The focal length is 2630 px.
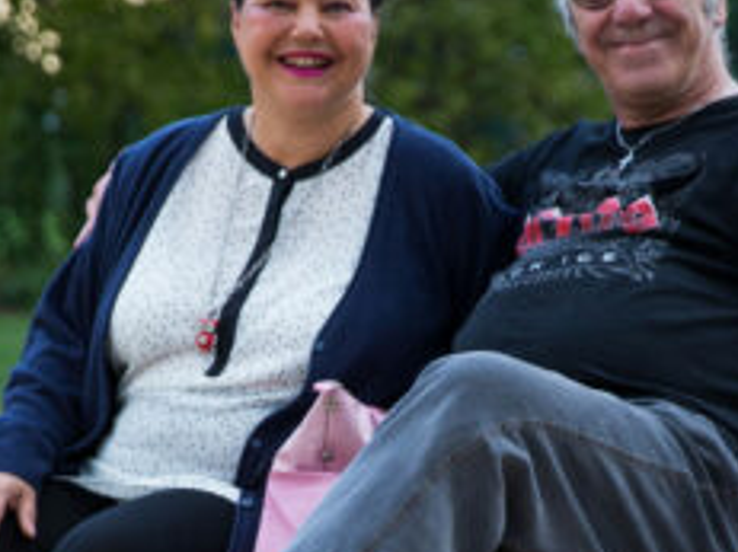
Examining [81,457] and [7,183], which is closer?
[81,457]

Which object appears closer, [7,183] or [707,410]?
[707,410]

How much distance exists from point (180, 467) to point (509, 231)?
0.58 m

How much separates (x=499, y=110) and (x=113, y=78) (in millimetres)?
2586

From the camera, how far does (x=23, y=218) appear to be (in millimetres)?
19659

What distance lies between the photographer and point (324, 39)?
139 inches

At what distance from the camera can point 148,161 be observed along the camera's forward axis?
147 inches

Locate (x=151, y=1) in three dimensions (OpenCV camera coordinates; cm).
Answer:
(-147, -186, 1788)

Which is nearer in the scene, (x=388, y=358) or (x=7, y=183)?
(x=388, y=358)

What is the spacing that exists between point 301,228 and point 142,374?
0.98 feet

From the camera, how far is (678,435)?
3.14 m

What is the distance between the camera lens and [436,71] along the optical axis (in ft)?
57.2

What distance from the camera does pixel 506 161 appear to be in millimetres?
3813

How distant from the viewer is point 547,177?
11.9ft

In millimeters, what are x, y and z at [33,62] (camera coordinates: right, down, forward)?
(-2332, -1488, 18433)

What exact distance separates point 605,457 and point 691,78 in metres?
0.76

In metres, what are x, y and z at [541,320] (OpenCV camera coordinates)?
(0.22, 0.06, 3.38)

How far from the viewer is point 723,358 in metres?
3.33

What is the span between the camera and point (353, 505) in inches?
113

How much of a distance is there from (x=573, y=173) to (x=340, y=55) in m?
0.36

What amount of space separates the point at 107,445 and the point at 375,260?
451mm
